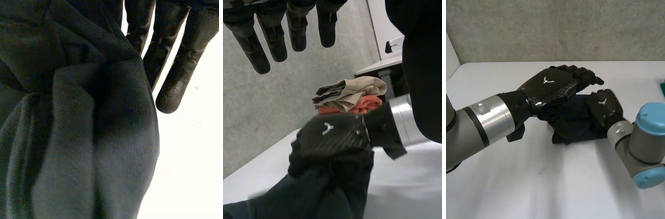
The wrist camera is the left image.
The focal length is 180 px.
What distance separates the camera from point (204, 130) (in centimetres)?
55.0

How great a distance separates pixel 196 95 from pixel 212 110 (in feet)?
0.209

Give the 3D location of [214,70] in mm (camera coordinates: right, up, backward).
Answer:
(318, 118, -535)

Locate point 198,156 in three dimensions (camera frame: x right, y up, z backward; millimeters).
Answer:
(279, -147, -558)

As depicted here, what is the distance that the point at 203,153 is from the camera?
552 millimetres

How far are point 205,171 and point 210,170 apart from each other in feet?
0.141

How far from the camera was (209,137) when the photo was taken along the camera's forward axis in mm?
543

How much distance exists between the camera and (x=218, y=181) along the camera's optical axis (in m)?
0.519

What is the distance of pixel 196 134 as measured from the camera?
56.2 cm

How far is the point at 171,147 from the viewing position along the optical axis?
45.6 centimetres

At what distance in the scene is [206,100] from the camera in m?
0.547

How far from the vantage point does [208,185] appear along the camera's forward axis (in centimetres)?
42.4

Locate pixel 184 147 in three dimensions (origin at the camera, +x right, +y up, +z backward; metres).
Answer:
(0.235, -0.119, -0.558)

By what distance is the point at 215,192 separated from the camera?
416 millimetres
